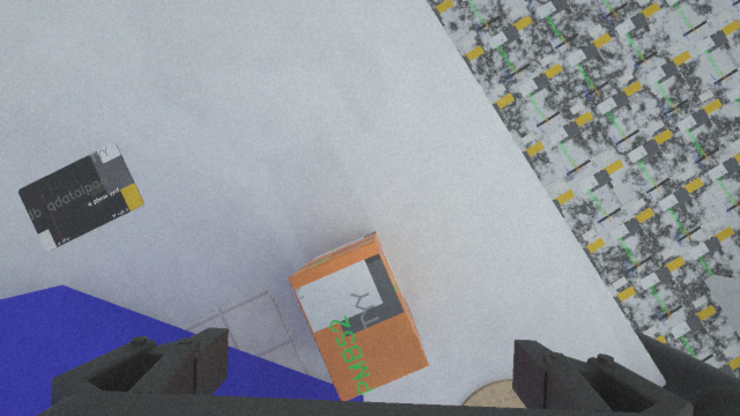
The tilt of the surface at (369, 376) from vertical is 90°.
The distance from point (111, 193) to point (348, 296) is 21.9 centimeters.
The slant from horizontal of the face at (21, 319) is 90°.
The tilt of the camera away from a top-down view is 1°.
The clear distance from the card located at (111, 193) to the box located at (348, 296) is 14.0 centimeters.
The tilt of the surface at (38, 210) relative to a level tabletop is 0°.
